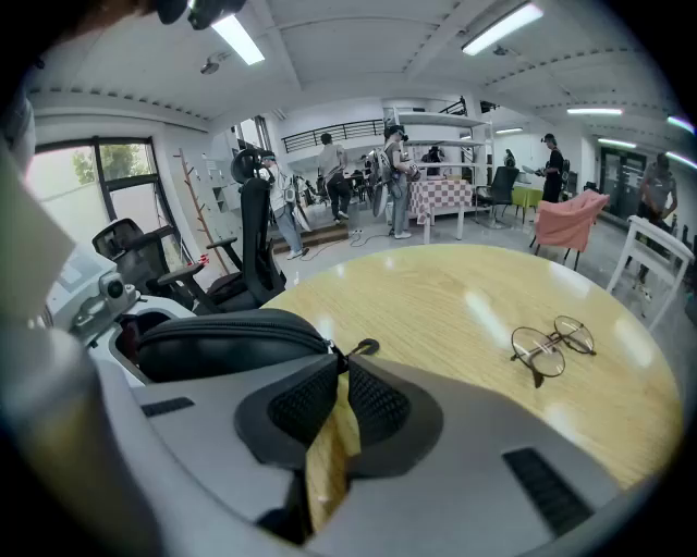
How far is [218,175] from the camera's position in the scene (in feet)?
6.53

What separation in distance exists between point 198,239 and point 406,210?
312.0 cm

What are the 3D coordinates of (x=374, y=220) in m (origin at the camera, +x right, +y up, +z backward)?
(0.589, 1.167, -3.352)

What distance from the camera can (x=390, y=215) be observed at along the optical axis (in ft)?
8.76

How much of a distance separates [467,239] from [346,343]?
2.45 meters

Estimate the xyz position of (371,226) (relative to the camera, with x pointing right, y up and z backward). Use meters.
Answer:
(0.486, 0.921, -3.022)

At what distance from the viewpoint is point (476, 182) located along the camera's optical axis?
2.72 metres

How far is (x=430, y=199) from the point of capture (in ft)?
5.37

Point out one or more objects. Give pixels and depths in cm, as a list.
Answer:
- round wooden table (459,288): 18.3 cm

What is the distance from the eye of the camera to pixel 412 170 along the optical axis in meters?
1.71

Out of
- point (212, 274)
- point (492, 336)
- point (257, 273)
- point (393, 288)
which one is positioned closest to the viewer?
point (492, 336)

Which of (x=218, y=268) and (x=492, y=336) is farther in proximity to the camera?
(x=218, y=268)

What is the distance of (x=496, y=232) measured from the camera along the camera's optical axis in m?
1.96

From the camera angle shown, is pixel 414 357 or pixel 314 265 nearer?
pixel 414 357

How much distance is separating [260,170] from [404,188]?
1.70 meters

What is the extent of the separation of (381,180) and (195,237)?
2802mm

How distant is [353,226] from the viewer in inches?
128.72

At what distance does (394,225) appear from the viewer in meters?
2.24
